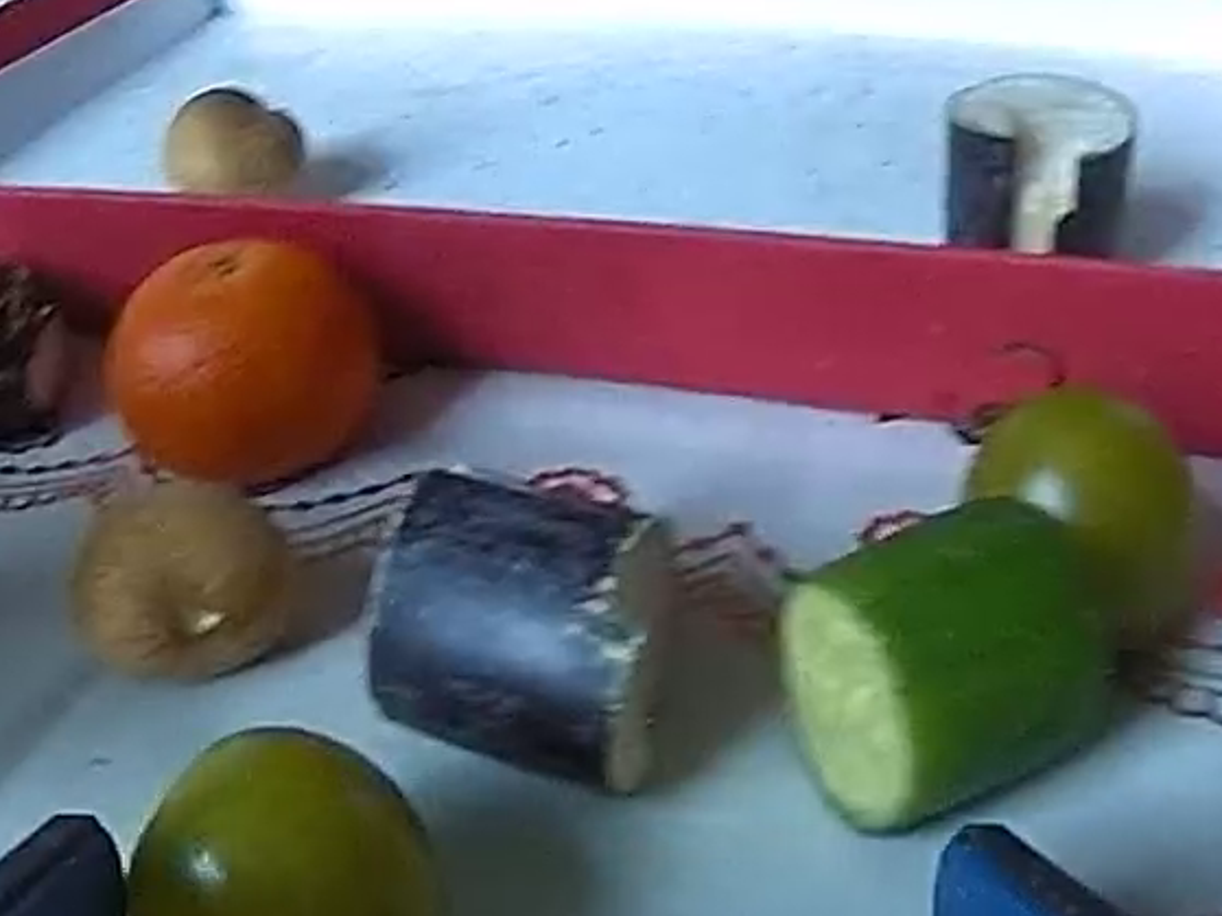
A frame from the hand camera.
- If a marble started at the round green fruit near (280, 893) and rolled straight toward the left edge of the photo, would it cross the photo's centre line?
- No
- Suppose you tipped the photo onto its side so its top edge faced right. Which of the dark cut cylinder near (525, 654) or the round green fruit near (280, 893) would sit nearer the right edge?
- The dark cut cylinder
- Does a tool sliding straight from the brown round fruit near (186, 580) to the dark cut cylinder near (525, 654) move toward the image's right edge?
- Yes
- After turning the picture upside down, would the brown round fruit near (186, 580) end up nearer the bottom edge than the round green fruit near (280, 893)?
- Yes
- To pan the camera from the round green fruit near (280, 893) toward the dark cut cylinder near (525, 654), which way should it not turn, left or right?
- Left
